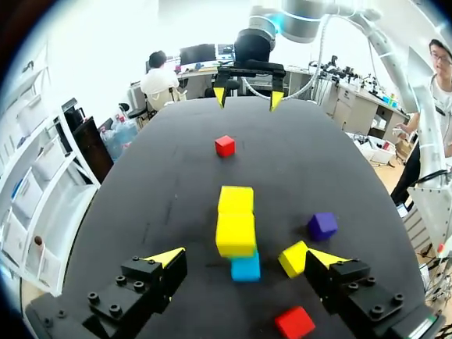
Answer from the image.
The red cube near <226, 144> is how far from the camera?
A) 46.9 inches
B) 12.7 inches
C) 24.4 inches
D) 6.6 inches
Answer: B)
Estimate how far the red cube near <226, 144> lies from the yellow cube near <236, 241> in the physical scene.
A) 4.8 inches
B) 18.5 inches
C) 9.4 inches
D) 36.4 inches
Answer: C)
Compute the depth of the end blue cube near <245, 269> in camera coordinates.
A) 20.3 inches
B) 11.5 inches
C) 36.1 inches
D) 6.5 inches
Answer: D)
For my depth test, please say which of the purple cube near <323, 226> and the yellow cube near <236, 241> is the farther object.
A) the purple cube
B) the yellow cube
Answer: A)
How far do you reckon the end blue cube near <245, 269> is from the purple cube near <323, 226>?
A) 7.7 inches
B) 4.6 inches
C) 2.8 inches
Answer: B)
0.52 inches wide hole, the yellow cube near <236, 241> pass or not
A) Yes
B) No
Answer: B)
